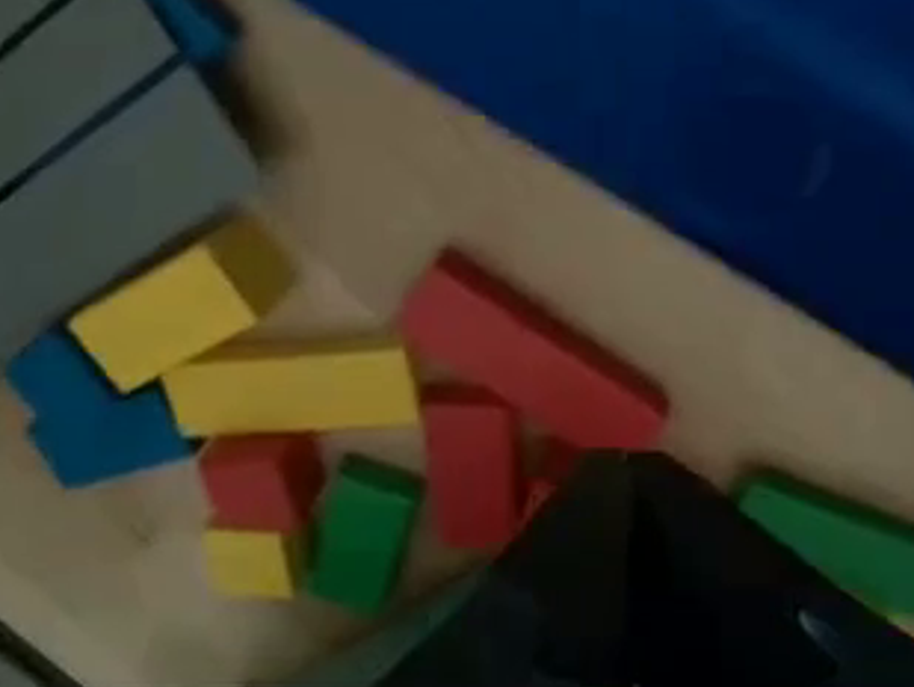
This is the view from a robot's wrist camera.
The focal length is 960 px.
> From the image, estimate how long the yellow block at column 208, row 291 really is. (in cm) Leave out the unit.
7.2
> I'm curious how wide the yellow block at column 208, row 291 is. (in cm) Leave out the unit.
3.1
